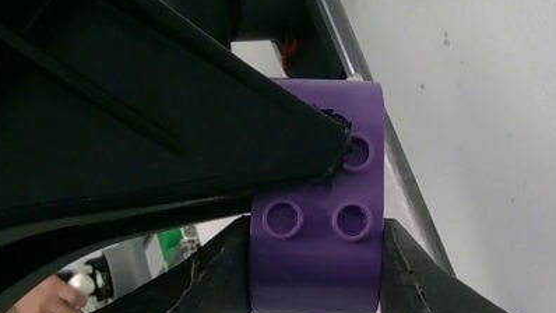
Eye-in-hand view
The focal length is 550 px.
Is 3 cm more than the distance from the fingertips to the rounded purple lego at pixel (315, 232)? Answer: yep
